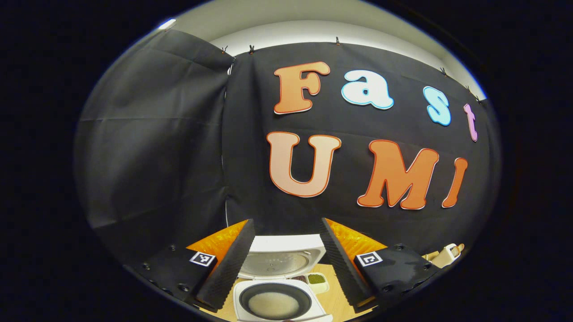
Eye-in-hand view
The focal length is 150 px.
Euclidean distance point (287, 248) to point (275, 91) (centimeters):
72.5
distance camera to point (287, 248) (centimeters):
22.0
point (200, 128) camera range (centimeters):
58.1
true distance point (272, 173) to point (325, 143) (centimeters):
29.2
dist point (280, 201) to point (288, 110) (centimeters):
49.3
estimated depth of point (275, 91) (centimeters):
63.8
